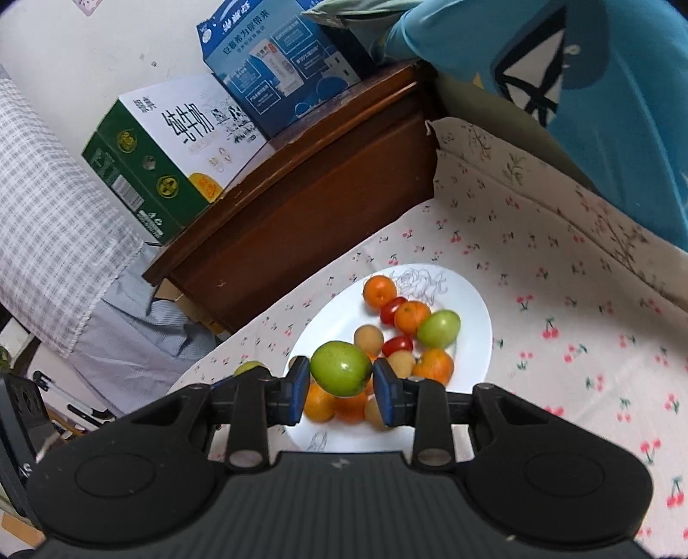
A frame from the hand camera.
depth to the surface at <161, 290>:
65.4 cm
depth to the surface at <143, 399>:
62.7 cm
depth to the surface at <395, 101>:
31.0 cm
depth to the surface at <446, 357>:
20.9 cm
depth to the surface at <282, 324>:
40.8 cm
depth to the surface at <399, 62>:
34.6 cm
